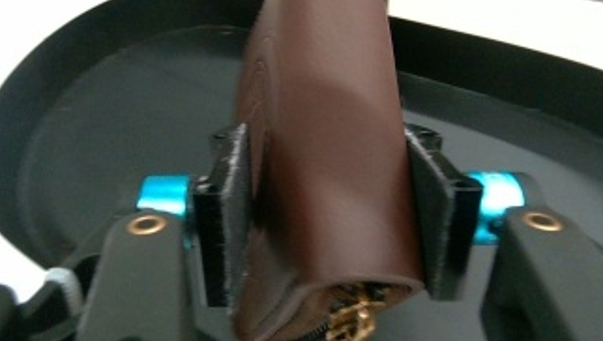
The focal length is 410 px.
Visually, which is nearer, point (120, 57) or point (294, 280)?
point (294, 280)

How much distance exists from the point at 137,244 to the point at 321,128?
0.159ft

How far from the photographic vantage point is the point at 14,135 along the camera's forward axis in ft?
0.605

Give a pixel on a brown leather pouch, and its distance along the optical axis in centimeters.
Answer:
(323, 143), 9.5 centimeters

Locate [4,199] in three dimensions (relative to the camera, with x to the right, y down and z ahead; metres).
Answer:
(-0.125, 0.012, 0.166)

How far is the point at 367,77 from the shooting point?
10.2cm

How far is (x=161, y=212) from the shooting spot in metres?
0.077

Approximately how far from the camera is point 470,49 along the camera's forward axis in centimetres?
16.8

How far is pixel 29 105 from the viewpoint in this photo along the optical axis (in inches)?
7.60

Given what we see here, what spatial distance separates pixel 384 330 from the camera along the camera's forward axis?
0.440 ft

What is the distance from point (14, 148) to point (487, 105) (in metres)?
0.213

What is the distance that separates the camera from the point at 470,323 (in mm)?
132

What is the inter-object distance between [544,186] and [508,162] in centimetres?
1.5

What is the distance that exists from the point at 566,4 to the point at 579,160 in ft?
0.373

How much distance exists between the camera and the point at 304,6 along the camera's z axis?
0.111 m

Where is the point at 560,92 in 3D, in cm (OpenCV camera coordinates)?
(10.0, -3.0, 16.0)

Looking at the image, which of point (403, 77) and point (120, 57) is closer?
point (403, 77)

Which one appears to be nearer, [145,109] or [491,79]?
[491,79]
